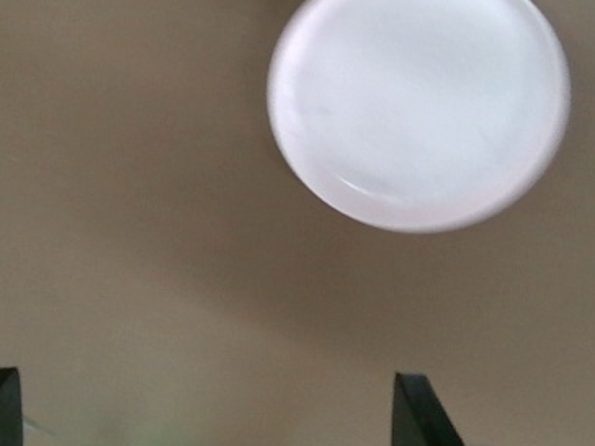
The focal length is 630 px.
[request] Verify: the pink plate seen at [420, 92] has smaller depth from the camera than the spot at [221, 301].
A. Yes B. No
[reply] A
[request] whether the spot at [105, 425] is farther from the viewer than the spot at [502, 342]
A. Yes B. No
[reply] A
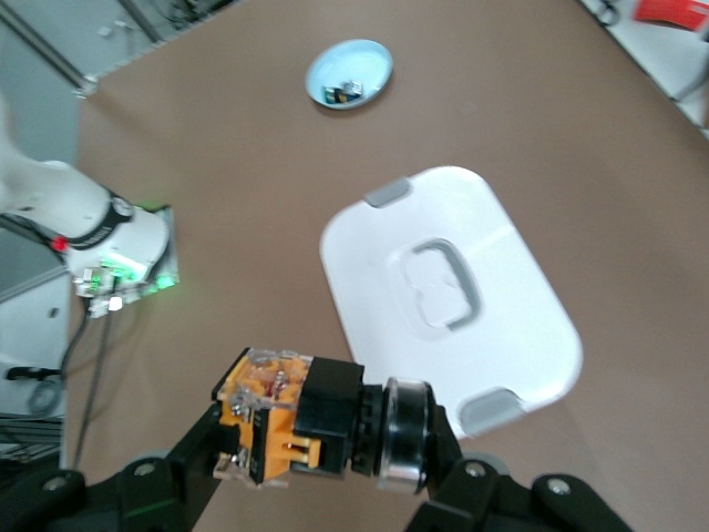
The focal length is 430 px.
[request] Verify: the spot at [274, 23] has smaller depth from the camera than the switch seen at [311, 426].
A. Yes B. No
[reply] B
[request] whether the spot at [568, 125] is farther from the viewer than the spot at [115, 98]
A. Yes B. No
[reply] B
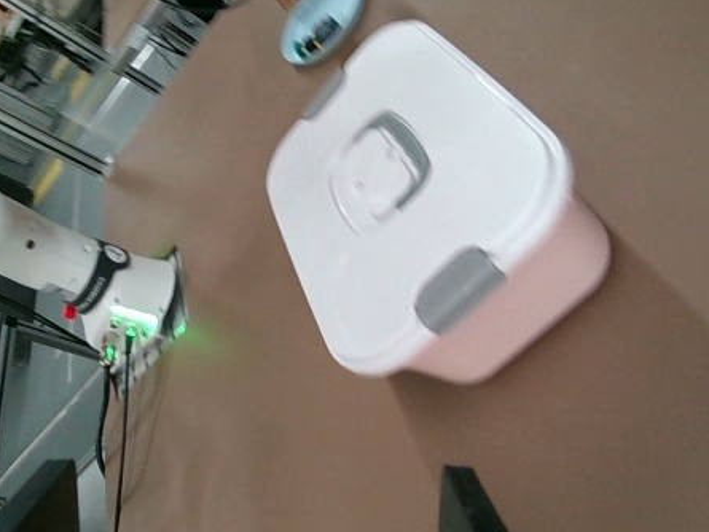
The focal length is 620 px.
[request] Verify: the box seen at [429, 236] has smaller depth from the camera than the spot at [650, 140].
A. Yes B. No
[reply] A
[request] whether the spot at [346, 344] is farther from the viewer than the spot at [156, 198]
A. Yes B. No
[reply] B
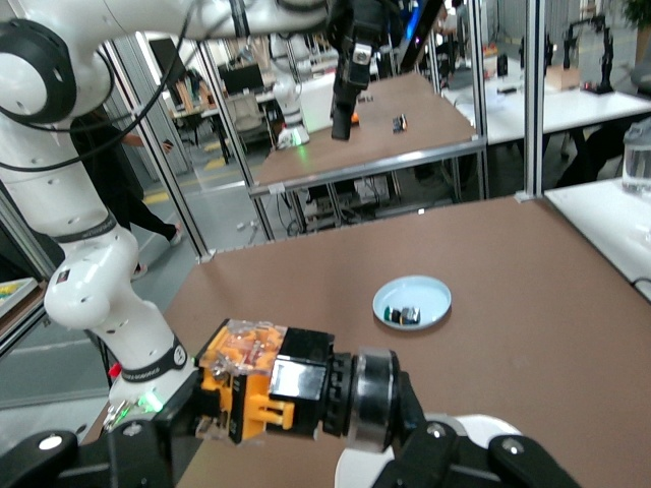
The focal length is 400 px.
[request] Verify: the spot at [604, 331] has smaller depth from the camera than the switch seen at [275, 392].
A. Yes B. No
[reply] B
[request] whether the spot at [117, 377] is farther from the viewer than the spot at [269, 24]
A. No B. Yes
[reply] B
